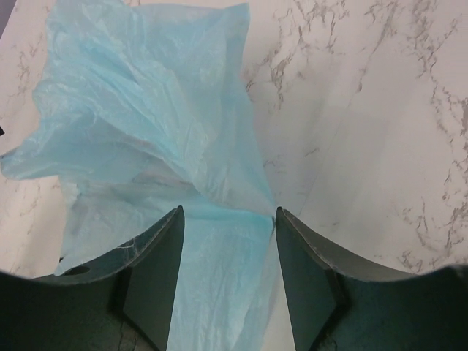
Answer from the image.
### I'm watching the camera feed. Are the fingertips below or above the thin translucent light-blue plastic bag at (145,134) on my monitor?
below

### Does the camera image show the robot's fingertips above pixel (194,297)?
yes

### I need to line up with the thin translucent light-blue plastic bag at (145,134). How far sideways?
5.9 cm to the left

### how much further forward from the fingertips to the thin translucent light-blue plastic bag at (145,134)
approx. 7.1 cm

